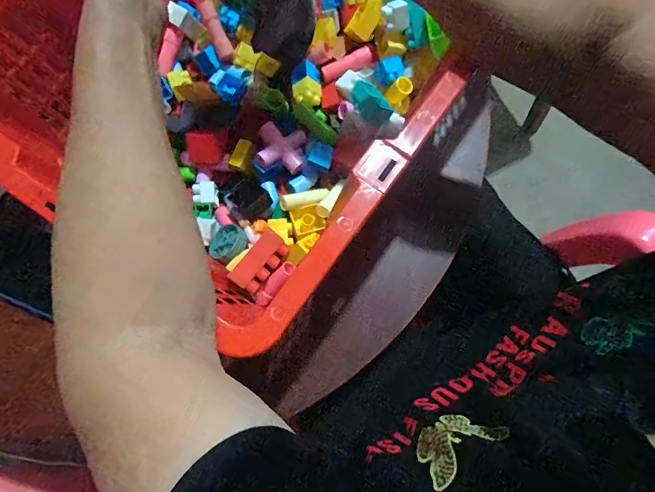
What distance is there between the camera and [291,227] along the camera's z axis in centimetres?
38.8

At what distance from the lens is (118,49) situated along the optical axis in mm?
226

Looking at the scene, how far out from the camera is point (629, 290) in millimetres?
230

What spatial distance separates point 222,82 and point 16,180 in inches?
9.62

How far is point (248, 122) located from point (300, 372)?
267 millimetres

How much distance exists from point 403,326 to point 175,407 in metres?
0.277

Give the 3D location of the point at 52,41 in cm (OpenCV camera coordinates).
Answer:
(-25.0, -18.5, 35.2)

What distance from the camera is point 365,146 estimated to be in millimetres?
408

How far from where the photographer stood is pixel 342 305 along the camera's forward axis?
404 mm

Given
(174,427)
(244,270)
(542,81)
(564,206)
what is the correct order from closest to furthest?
(174,427), (542,81), (244,270), (564,206)

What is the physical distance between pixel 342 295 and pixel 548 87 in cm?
25.2

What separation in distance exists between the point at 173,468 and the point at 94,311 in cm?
8.3

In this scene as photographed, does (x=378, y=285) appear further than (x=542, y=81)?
Yes

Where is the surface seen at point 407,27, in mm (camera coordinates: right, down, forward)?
(80, -216, 384)

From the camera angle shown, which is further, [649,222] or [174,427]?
[649,222]

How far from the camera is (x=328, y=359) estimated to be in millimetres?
389

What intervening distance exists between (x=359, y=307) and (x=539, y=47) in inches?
10.56

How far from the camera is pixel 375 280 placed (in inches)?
16.17

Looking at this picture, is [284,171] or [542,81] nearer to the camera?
[542,81]

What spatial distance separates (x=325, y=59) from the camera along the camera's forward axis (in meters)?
0.420

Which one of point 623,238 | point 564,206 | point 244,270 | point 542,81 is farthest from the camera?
point 564,206

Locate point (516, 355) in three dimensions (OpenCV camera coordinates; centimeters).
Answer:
(13.3, 7.7, 27.3)

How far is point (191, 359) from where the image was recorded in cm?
19.2
